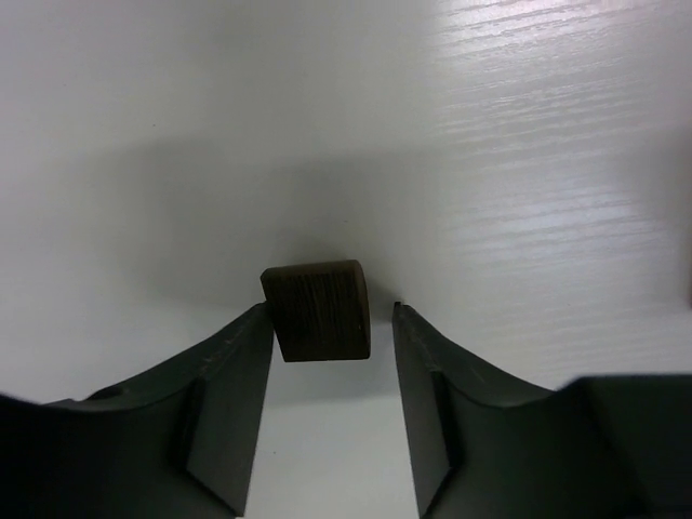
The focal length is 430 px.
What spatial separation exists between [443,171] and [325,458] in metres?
0.140

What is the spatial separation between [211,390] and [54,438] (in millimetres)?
39

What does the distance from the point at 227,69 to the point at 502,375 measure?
4.06 inches

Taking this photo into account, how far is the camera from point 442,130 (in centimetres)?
11.9

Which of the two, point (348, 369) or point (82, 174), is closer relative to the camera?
point (82, 174)

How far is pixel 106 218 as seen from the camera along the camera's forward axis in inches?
5.52

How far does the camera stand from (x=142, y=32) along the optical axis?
0.112m

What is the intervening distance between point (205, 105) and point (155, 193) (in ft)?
0.112

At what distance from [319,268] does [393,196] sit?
3.1 centimetres

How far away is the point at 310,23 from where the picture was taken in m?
0.108

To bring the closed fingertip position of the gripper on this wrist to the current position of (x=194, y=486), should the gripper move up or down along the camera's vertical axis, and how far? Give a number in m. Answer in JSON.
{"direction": "down", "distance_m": 0.022}

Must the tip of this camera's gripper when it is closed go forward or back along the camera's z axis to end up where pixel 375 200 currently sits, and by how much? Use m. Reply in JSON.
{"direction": "back", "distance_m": 0.019}

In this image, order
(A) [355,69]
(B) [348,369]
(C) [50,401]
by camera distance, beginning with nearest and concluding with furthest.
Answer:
(A) [355,69] → (B) [348,369] → (C) [50,401]

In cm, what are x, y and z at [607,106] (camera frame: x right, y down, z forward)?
(6.9, -4.1, 11.3)

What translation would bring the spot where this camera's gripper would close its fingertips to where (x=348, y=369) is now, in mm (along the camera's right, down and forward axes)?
(6, 24, 15)

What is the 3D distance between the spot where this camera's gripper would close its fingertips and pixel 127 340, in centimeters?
8.3

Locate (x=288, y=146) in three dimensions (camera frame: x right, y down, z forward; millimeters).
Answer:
(-18, -33, 124)

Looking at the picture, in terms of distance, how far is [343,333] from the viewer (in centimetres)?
13.5

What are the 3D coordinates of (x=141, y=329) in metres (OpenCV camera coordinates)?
(-0.080, 0.027, 0.162)

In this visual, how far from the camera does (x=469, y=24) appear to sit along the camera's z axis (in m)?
0.106

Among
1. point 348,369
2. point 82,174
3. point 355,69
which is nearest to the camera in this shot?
point 355,69

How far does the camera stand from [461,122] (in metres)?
0.117

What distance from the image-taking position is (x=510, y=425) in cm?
4.6

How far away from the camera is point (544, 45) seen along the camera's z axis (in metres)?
0.107

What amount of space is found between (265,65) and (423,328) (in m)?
0.083

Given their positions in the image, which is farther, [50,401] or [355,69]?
[50,401]
